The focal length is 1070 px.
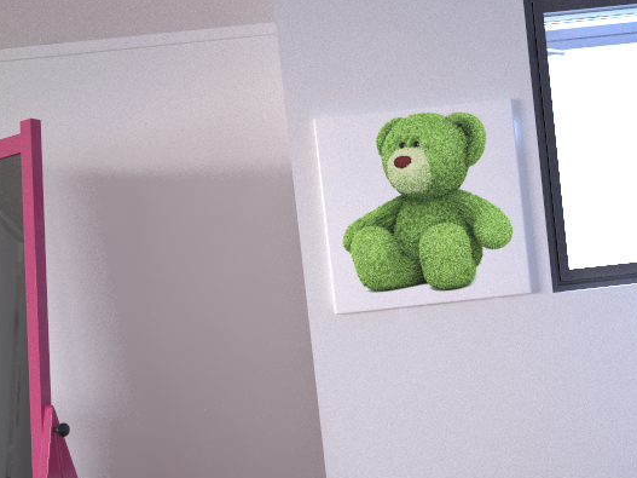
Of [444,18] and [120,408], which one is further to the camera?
[120,408]

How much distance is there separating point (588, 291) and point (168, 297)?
3.55 feet

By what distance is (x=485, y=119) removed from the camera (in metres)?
2.42

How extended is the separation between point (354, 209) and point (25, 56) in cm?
101

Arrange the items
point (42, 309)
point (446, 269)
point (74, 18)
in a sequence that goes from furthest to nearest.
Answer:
point (74, 18) → point (446, 269) → point (42, 309)

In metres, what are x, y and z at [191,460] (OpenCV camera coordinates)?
(-0.33, 0.58, 2.79)

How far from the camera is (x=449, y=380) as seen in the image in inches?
95.2

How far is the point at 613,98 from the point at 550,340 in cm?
59

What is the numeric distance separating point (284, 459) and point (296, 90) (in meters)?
0.97

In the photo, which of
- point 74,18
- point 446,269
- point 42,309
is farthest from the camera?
point 74,18

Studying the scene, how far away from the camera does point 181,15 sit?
2.75m

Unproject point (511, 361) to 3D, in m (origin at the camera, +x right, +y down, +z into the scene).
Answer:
(0.44, 0.28, 2.41)

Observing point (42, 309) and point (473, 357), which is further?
point (473, 357)

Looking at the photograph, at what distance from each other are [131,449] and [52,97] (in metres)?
0.93

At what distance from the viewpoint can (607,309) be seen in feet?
7.91

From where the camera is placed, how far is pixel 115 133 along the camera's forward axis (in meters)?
2.84

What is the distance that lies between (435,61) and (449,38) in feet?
0.20

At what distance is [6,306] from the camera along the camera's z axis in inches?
92.6

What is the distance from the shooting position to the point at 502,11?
2447mm

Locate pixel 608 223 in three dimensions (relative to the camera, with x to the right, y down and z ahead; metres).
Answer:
(0.68, -0.04, 2.48)

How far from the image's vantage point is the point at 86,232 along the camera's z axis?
2.83m

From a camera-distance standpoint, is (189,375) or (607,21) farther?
(189,375)

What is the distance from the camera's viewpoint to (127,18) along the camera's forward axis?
274 centimetres
